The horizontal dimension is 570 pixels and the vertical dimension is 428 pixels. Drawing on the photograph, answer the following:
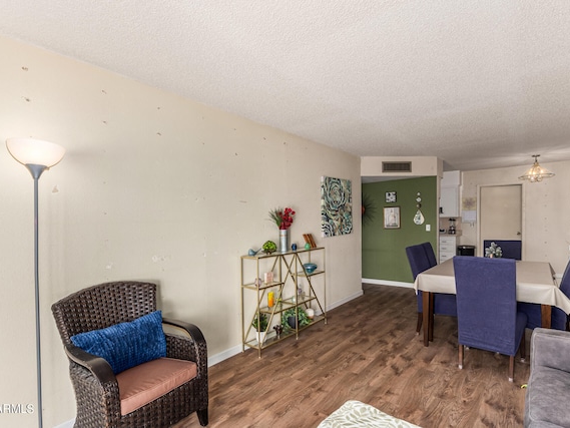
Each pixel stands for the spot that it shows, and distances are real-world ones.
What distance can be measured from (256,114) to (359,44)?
4.87ft

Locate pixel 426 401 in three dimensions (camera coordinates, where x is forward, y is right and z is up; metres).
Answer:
(2.31, 1.03, -1.36)

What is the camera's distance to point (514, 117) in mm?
3348

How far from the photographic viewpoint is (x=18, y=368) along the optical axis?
1854 millimetres

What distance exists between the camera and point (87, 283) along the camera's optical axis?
2.15 metres

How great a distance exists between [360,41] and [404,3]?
357mm

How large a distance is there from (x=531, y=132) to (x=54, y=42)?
4909mm

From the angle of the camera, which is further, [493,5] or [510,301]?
[510,301]

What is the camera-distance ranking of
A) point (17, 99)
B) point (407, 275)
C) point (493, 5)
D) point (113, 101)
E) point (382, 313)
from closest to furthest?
1. point (493, 5)
2. point (17, 99)
3. point (113, 101)
4. point (382, 313)
5. point (407, 275)

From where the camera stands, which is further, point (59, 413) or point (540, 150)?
point (540, 150)

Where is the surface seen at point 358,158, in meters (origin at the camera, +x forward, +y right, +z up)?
(5.35, 1.23, 0.93)

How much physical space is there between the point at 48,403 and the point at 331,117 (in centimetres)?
323

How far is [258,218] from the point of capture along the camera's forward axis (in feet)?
11.3

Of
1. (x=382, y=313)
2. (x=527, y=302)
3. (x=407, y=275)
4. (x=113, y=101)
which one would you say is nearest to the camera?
(x=113, y=101)

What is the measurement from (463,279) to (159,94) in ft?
9.69

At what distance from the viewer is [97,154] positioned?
7.30ft

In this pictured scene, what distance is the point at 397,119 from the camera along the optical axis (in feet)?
11.2

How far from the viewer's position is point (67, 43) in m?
1.91

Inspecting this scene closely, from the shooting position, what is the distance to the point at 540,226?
20.8 feet

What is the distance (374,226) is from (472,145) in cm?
240

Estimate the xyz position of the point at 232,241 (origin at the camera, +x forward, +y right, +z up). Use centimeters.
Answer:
(317, -52, -27)

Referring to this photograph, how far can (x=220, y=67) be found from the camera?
7.25 ft

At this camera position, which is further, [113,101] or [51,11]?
[113,101]
